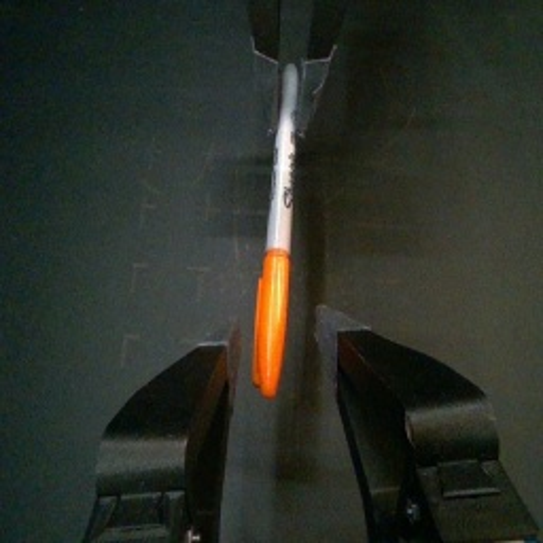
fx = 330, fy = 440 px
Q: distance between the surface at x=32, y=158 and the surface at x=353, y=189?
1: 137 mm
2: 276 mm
2
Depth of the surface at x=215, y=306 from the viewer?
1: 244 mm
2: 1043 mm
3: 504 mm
1
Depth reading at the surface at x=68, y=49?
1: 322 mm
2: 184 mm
1
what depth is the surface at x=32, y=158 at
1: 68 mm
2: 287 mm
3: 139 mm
2
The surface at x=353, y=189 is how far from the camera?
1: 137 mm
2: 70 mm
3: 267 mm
3
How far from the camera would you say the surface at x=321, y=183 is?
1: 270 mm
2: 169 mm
1
